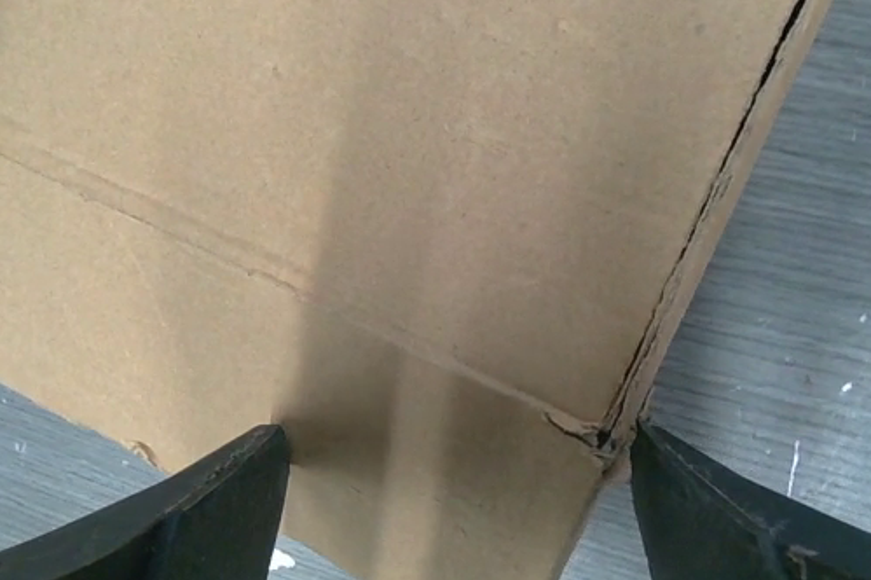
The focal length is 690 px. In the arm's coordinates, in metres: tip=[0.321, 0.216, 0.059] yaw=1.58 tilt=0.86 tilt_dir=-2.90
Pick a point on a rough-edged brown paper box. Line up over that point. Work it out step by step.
Rough-edged brown paper box: pixel (388, 189)
Spot straight below the gripper: (451, 436)
Offset right in the image ≈ -0.009 m
Offset up in the image ≈ 0.051 m
Image right, in the arm's axes = (cos(yaw), sin(yaw)) = (cos(1.58), sin(1.58)) = (-0.009, 1.000)
Image up, in the arm's axes = (-sin(yaw), cos(yaw)) = (-1.000, -0.009)
Move = offset right × image right + offset up × image up = -0.009 × (-0.009, 1.000) + 0.051 × (-1.000, -0.009) = (-0.051, -0.009) m
Goal = tip + move = (0.321, 0.216) + (-0.051, -0.009) = (0.270, 0.207) m
Length of the move = √((-0.051)² + (-0.009)²) = 0.052 m
Lined up already (within 0.02 m)? 0.052 ≥ 0.02, so no
